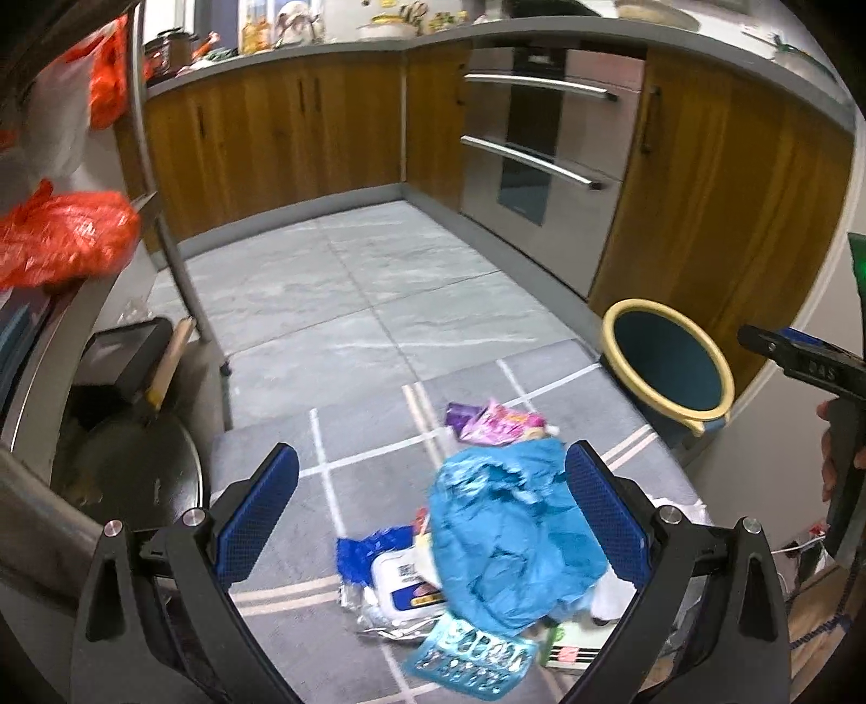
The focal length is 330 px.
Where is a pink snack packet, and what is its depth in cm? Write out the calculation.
Location: (497, 426)
Endpoints: (472, 419), (545, 435)
Size in the image = sqrt((545 - 472)^2 + (435 - 419)^2) = 75 px
Real size ≈ 7.2 cm
Distance from the camera = focal length * real size / size in the image = 330 * 7.2 / 75 = 31.7 cm
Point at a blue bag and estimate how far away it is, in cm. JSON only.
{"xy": [518, 553], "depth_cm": 19.7}
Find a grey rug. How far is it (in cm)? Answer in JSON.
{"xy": [371, 455], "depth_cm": 33.8}
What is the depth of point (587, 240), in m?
0.686
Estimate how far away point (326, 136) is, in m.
1.108
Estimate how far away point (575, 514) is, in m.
0.225
